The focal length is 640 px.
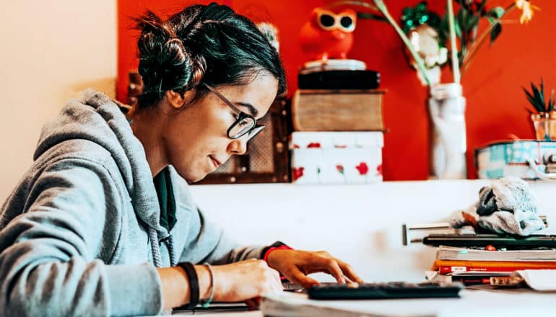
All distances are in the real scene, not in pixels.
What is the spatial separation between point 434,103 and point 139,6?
2.94ft

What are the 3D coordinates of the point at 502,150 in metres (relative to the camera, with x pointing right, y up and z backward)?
(0.60, 0.02, -1.68)

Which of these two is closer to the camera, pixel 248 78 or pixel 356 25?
pixel 248 78

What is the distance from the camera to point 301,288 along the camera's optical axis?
4.17 feet

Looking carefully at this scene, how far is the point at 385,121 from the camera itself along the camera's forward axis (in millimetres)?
2027

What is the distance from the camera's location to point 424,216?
1665mm

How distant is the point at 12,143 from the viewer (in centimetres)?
170

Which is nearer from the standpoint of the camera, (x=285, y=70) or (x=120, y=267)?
(x=120, y=267)

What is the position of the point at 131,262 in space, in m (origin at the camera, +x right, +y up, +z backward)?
(-0.25, -0.18, -1.07)

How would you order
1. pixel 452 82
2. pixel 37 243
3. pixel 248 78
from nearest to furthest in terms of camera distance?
pixel 37 243, pixel 248 78, pixel 452 82

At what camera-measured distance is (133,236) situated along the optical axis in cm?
111

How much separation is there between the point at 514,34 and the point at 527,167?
608 millimetres

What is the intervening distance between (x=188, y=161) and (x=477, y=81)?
1216 millimetres

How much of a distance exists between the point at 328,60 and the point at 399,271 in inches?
23.2

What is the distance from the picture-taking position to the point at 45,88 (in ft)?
5.68

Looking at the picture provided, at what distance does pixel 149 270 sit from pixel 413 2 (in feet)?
5.02

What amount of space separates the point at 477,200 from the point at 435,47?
1.75 feet

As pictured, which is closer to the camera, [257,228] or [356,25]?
[257,228]

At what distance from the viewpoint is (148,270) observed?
830mm

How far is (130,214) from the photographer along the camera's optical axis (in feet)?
3.60

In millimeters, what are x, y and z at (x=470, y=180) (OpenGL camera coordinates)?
(514, -59, -1699)

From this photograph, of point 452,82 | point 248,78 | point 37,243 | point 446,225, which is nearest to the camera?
point 37,243

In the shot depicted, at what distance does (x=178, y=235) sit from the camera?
4.61 feet
